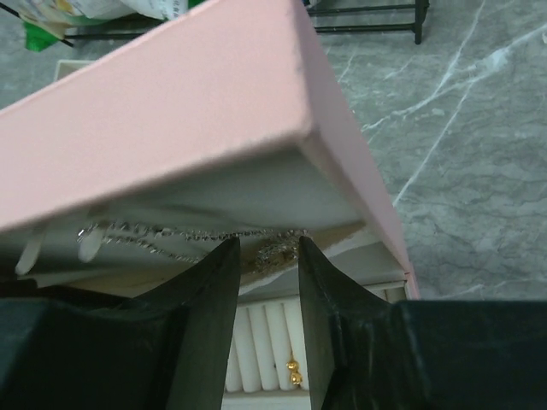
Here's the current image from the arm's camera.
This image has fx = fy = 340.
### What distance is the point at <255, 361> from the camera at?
Depth: 22.6 centimetres.

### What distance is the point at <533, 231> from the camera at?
Depth: 23.1 centimetres.

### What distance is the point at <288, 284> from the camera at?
Depth: 21.3 centimetres.

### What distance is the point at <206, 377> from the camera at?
Depth: 8.6 centimetres.

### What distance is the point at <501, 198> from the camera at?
Depth: 24.0 centimetres.

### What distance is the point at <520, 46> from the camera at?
Depth: 24.4 centimetres.

